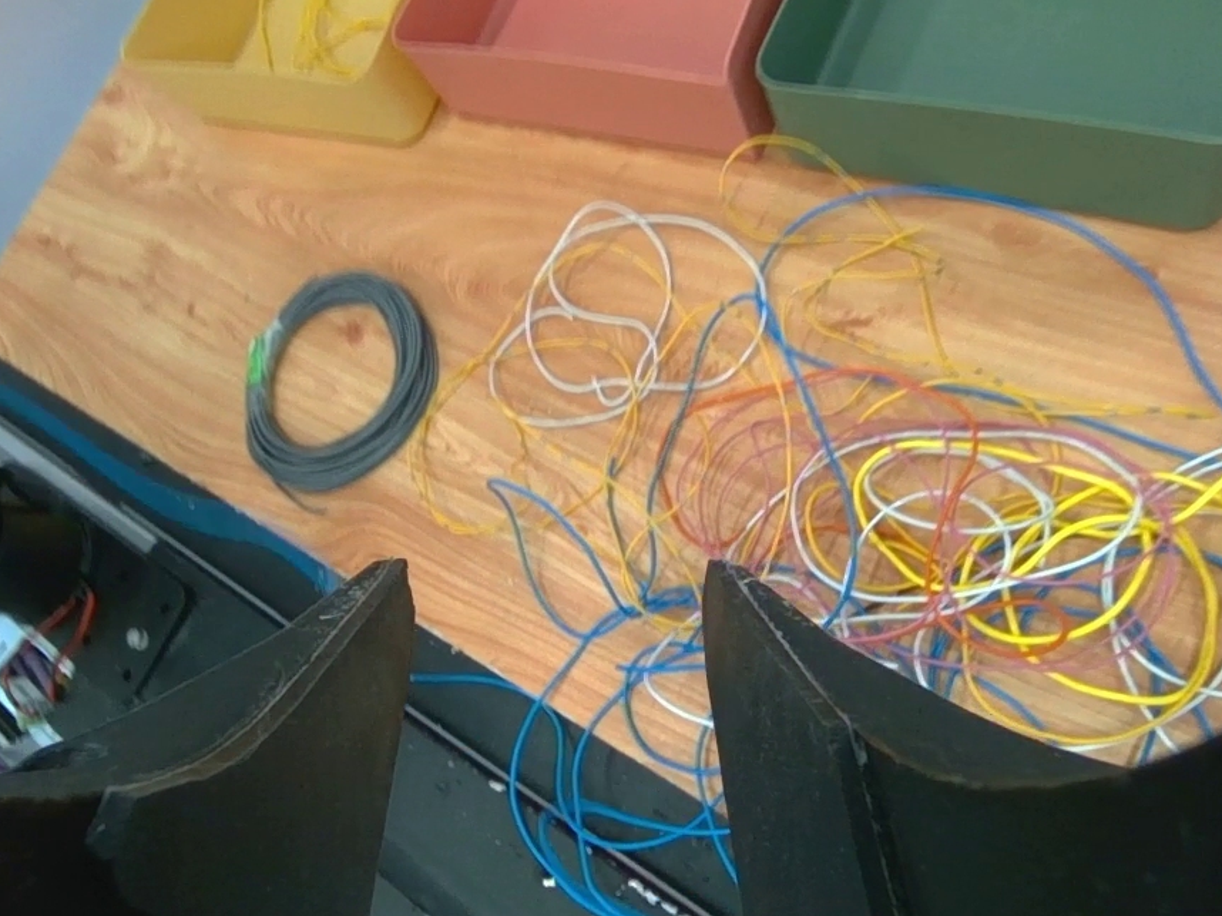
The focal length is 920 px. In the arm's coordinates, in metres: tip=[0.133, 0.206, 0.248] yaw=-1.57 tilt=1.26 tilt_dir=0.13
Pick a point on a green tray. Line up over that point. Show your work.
Green tray: pixel (1058, 90)
Where the gripper would land: (799, 723)
Error right in the image ≈ 0.133 m
Error up in the image ≈ 0.251 m
Image right, in the arm's axes = (cos(yaw), sin(yaw)) = (cos(-1.57), sin(-1.57)) = (0.001, -1.000)
Image up, in the arm's axes = (-sin(yaw), cos(yaw)) = (1.000, 0.001)
Move = error right × image right + error up × image up = 0.133 × (0.001, -1.000) + 0.251 × (1.000, 0.001) = (0.251, -0.133) m
Goal = tip + move = (0.133, 0.206) + (0.251, -0.133) = (0.384, 0.073) m
Length of the move = √(0.251² + (-0.133)²) = 0.284 m
Lined up before moving (within 0.02 m)? 0.284 ≥ 0.02, so no
